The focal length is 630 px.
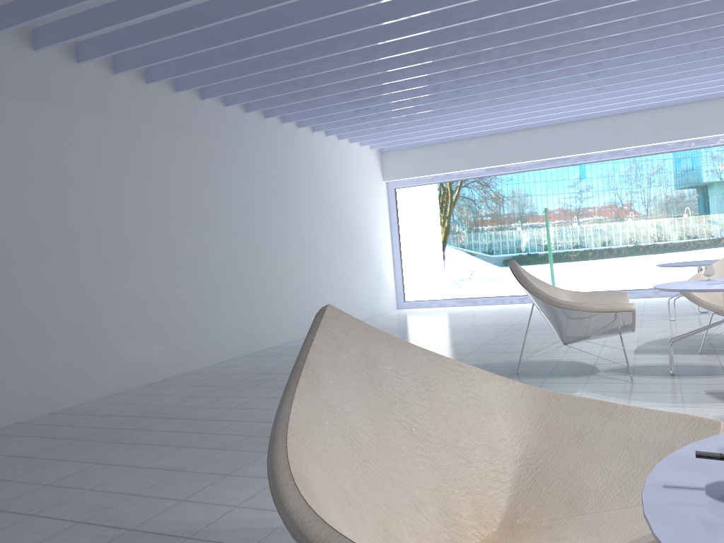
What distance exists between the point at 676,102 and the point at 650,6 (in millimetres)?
3862

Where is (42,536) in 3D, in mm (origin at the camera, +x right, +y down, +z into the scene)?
(-1098, 908, 2151)

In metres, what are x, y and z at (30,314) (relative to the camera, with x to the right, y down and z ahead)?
(-2.18, 0.29, 4.12)

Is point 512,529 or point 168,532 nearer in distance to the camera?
point 512,529

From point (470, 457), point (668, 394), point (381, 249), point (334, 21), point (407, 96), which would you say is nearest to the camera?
point (470, 457)

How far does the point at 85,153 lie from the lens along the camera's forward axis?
15.1 feet

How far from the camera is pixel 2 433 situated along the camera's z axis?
372cm

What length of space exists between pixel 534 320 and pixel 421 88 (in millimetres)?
2804

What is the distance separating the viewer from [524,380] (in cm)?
397

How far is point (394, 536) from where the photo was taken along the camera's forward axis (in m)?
1.17

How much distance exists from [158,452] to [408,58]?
12.5 ft

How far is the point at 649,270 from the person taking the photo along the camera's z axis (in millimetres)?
9800

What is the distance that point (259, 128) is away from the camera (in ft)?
22.0

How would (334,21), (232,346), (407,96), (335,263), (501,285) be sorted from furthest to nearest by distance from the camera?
(501,285) > (335,263) > (407,96) > (232,346) > (334,21)

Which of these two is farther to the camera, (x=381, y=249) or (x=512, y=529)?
(x=381, y=249)

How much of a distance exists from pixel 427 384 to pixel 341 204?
7.00 meters

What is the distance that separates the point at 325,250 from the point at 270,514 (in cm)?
579

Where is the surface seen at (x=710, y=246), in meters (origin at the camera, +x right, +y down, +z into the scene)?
(5.24, -0.38, 9.42)

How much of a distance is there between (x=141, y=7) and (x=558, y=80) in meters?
4.32

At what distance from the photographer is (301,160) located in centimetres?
747

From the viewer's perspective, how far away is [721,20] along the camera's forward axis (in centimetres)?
497

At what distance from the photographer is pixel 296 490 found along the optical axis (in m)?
0.97

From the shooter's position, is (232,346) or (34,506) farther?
(232,346)
